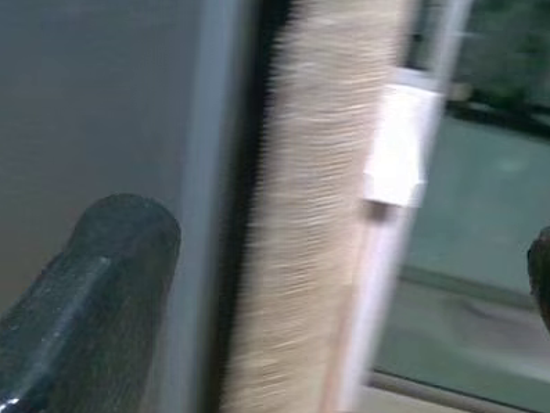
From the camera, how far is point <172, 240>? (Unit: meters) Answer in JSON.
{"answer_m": 0.096}
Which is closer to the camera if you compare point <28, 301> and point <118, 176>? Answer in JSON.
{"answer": "point <28, 301>"}
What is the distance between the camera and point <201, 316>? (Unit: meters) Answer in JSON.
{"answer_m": 0.174}
